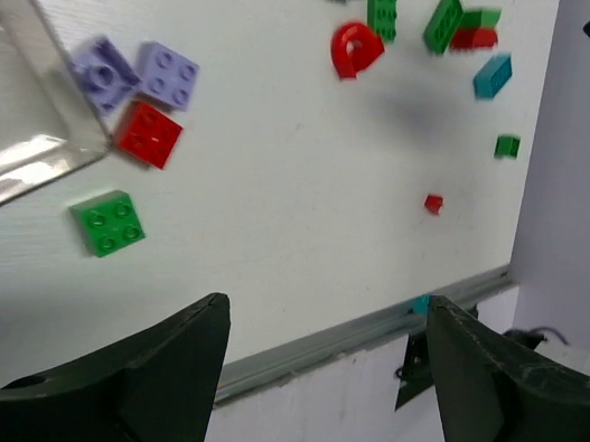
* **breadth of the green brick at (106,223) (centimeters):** 3.2
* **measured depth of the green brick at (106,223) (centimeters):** 26.9
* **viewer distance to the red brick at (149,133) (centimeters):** 27.3
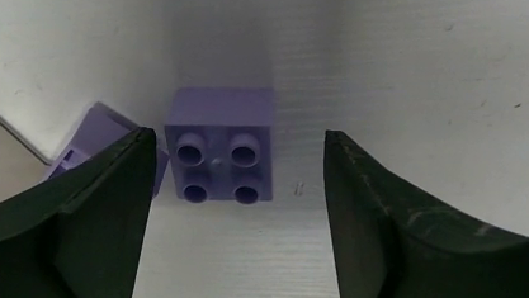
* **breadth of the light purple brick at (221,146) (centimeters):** 3.1
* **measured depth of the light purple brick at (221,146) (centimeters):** 14.9
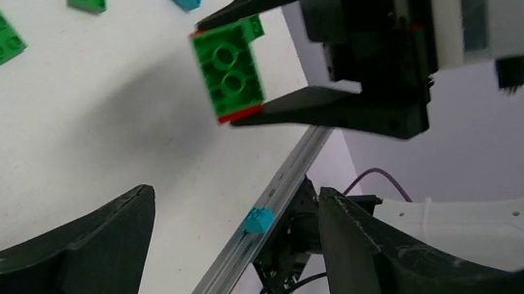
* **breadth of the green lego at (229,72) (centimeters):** 3.0
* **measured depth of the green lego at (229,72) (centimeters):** 21.7
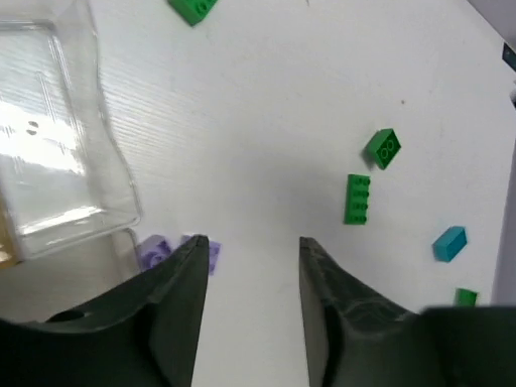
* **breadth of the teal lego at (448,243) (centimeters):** 4.0
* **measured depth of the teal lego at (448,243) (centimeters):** 62.2
